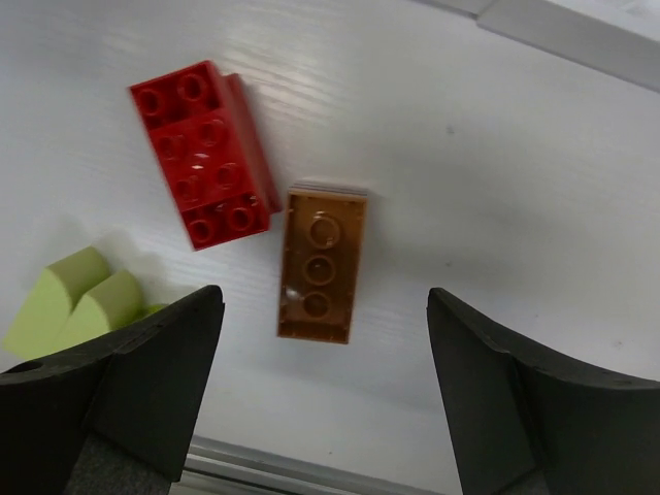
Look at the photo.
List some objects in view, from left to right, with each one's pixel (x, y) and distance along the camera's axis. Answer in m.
light green toy block: [60, 286]; 0.171 m
light green toy block: [117, 301]; 0.184 m
red toy brick: [198, 123]; 0.142 m
brown toy brick: [324, 225]; 0.163 m

